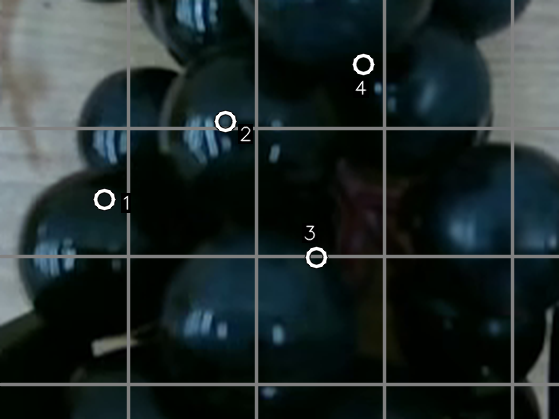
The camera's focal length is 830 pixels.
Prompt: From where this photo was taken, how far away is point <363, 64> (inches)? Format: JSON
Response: {"value_in": 4}

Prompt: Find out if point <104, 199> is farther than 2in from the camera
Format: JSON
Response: {"value": true}

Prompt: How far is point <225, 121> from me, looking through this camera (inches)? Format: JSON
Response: {"value_in": 4}

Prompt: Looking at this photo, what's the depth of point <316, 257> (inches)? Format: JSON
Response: {"value_in": 3}

